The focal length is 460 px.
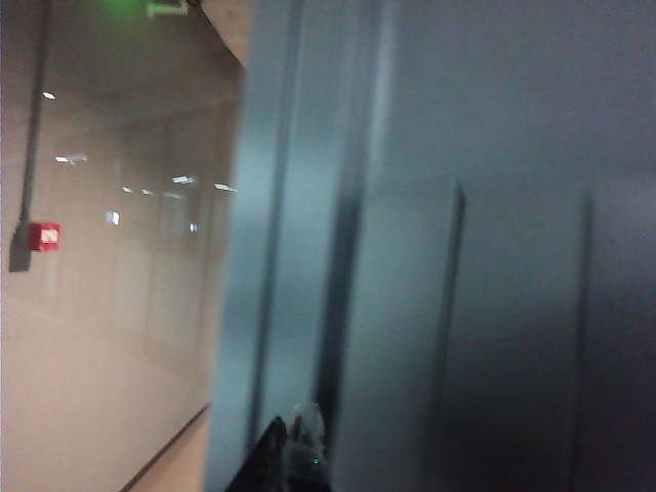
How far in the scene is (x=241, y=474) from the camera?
77mm
